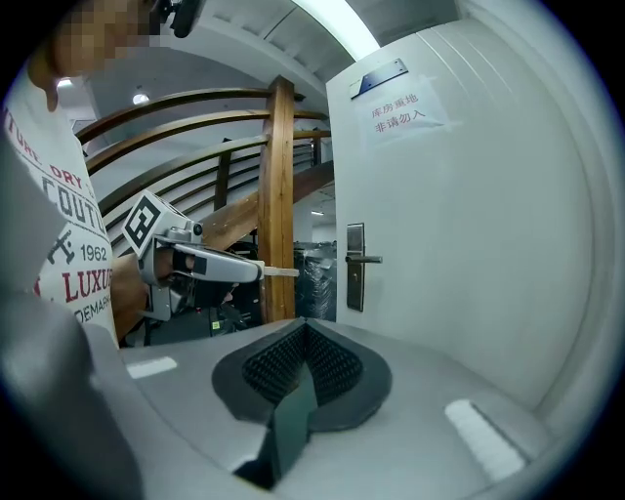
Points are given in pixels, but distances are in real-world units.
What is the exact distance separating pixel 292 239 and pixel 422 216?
0.662 metres

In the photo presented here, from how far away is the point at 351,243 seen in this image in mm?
573

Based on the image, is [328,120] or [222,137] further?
[222,137]

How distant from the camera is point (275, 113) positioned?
756 millimetres

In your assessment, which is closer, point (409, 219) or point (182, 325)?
point (409, 219)

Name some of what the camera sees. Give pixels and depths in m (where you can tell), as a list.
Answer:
- key (277,271)
- lock plate (354,266): 0.560 m

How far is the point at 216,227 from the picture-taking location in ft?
2.271

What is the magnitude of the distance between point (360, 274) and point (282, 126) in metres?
1.005

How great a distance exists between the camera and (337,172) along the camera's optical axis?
622mm

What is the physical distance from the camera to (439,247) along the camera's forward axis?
1.148ft

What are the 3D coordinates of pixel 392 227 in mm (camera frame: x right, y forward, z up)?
(270, 460, 69)

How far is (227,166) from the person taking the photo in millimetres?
1838

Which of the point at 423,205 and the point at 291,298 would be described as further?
the point at 291,298

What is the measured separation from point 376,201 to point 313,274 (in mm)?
898

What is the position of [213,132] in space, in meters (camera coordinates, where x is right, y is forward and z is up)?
(-1.463, 1.617, 1.712)

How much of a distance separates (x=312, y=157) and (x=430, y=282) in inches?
134.41

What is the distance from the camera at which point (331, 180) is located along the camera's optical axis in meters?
1.423

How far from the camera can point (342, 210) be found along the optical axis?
0.613m
